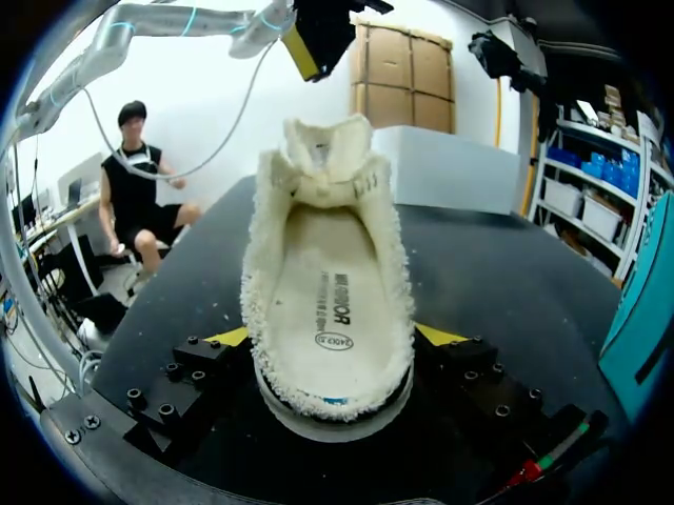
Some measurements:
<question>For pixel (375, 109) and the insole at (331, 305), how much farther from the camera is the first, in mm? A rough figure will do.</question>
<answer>1150</answer>
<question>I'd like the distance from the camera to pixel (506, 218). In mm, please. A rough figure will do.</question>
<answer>371</answer>
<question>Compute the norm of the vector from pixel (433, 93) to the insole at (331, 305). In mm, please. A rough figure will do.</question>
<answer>1783</answer>
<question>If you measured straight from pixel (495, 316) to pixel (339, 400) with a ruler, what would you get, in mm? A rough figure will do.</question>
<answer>147</answer>
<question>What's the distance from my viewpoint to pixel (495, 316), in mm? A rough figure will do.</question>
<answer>140</answer>
